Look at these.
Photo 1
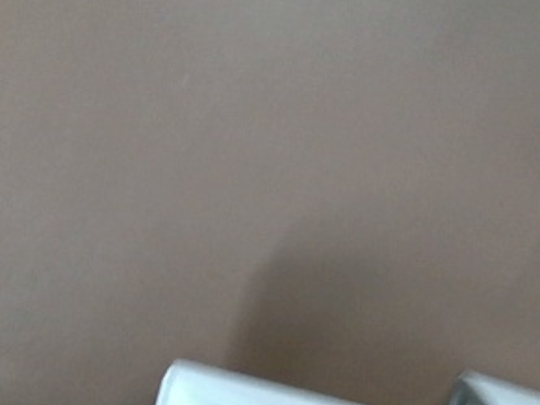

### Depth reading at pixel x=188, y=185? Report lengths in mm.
461 mm.

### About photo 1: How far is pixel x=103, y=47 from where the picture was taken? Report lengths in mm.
449 mm.

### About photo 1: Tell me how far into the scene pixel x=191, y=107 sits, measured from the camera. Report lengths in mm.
455 mm.

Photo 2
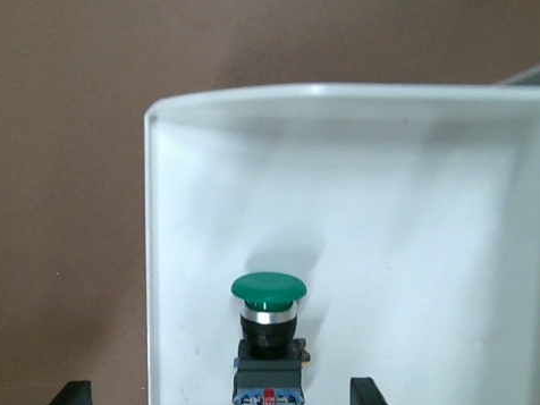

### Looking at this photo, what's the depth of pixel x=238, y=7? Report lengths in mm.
314 mm.

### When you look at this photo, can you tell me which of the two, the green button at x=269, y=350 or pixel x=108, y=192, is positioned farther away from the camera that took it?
Pixel x=108, y=192.

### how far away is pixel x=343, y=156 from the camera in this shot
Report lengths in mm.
238 mm.

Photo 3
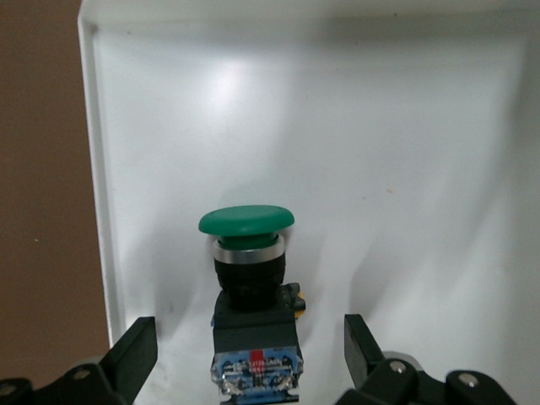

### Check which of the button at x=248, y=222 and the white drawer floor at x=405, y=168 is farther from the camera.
The white drawer floor.

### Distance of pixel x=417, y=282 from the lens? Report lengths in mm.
157 mm.

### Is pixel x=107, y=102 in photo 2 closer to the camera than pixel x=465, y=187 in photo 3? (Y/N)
N.

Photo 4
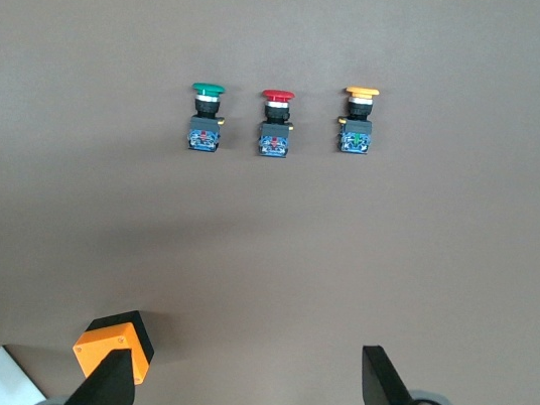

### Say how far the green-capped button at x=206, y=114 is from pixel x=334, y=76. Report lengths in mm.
160 mm.

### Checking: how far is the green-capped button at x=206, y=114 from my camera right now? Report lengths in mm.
467 mm.

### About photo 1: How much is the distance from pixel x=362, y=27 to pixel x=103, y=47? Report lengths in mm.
161 mm.

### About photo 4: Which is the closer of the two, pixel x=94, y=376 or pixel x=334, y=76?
Pixel x=94, y=376.

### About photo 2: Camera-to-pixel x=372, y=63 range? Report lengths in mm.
322 mm.

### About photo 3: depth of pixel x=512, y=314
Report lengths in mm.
160 mm.

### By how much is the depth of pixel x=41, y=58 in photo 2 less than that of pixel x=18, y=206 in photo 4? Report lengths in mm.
204 mm.

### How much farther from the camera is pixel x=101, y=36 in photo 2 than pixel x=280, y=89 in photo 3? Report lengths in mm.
165 mm.

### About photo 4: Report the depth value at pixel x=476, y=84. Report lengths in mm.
481 mm.

